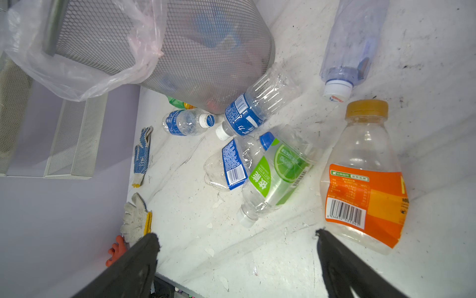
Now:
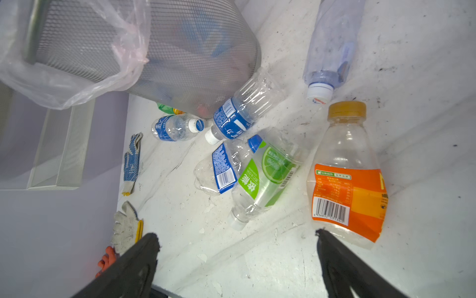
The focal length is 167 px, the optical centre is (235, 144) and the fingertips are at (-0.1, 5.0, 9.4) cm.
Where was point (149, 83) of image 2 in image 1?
[162, 77]
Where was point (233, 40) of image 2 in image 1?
[248, 34]
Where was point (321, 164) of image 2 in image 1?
[337, 164]
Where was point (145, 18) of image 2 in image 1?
[162, 10]
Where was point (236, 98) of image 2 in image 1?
[249, 94]
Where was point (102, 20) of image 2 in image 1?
[120, 12]
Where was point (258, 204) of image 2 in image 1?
[269, 202]
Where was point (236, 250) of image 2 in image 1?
[244, 246]
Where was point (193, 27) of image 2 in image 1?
[209, 20]
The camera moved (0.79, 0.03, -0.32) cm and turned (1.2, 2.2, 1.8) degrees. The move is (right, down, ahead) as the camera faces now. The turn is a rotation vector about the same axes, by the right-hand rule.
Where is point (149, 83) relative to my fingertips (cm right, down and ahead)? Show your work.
Same point in image 1: (162, 77)
Lens distortion: small
Without the rotation = (162, 77) rotated by (-1.2, -2.2, -1.8) degrees = (153, 82)
Parallax in x = 153 - 149 = 4 px, too small to triangulate
Estimated depth ≈ 22.3 cm
Right of the camera ≈ -11.5 cm
Down from the camera ≈ -7.5 cm
From the fingertips = (right, down, depth) - fingertips = (-11.5, -7.5, 22.3) - (-0.1, 5.0, 9.4) = (-11.4, -12.5, 12.9) cm
Between the fingers? no
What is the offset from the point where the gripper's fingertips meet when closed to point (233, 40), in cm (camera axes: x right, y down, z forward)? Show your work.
Same point in image 1: (248, 34)
Lens distortion: small
Without the rotation = (248, 34) rotated by (-1.2, -2.2, -1.8) degrees = (238, 39)
Parallax in x = 238 - 233 = 5 px, too small to triangulate
Estimated depth ≈ 26.8 cm
Right of the camera ≈ -0.3 cm
Down from the camera ≈ -15.6 cm
From the fingertips = (right, down, depth) - fingertips = (-0.3, -15.6, 26.8) - (-0.1, 5.0, 9.4) = (-0.2, -20.6, 17.4) cm
Between the fingers? no
